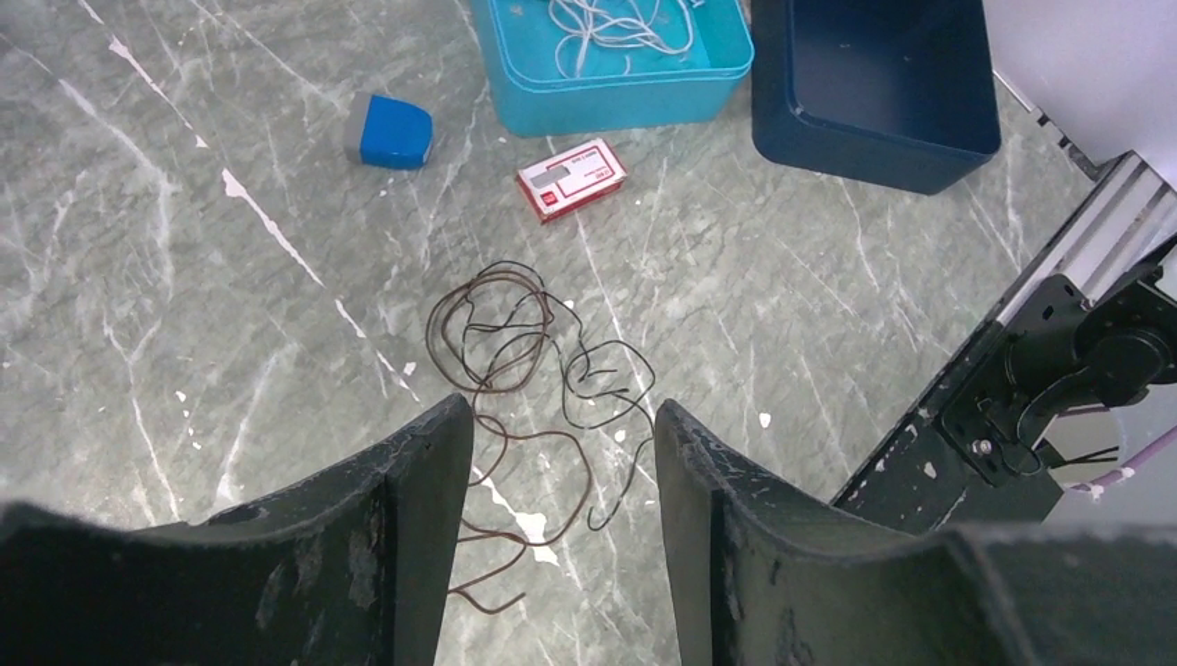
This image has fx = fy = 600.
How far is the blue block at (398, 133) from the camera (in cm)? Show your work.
Physical size ≈ 5.5 cm
Edges: (346, 125), (431, 139)
Size in the image = √((431 − 346)² + (139 − 125)²) = 86 px
Depth = focal length × physical size / size in the image = 600 × 5.5 / 86 = 38.4 cm
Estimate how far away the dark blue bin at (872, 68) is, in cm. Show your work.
Physical size ≈ 19.4 cm
Edges: (752, 97), (994, 97)
Size in the image = 994 − 752 = 242 px
Depth = focal length × physical size / size in the image = 600 × 19.4 / 242 = 48.1 cm
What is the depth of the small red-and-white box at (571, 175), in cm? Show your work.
Physical size ≈ 4.1 cm
Edges: (561, 152), (584, 204)
Size in the image = √((584 − 561)² + (204 − 152)²) = 57 px
Depth = focal length × physical size / size in the image = 600 × 4.1 / 57 = 43.2 cm
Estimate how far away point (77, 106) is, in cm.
37.2
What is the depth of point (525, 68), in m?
0.448
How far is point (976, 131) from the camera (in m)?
0.479
